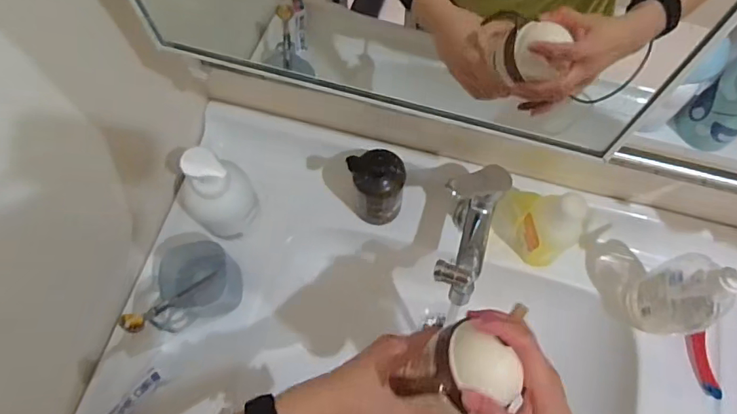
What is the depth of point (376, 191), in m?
0.62
